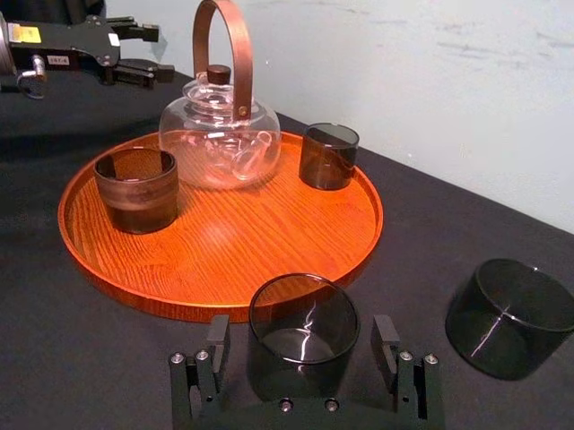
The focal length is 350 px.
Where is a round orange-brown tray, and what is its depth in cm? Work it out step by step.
Pixel: (225, 243)
Edge pixels: (68, 251), (380, 201)
Size in pixels = sqrt((380 - 68)^2 + (251 - 201)^2) = 316 px
Physical size: about 30.0 cm
Depth = focal length * physical size / size in pixels = 350 * 30.0 / 316 = 33.2 cm
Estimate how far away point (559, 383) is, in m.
0.247
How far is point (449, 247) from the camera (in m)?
0.360
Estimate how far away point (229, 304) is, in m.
0.252
